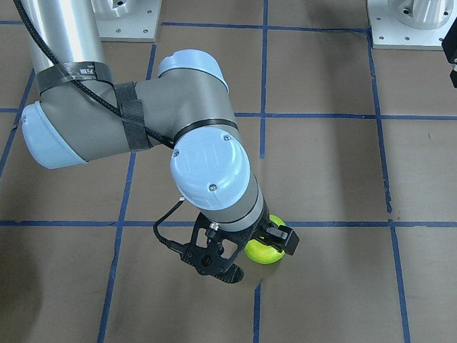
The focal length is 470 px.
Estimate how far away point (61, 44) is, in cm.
50.4
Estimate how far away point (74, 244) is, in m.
0.82
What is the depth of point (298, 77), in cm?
103.0
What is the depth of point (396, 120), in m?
0.98
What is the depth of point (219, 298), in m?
0.79
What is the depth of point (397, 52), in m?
1.08
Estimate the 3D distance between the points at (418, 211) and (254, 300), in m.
0.34
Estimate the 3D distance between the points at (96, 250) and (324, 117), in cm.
49.9
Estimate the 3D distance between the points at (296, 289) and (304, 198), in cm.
16.9
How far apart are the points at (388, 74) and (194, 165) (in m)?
0.67
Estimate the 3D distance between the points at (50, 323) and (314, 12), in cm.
83.4
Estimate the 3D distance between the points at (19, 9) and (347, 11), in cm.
77.5
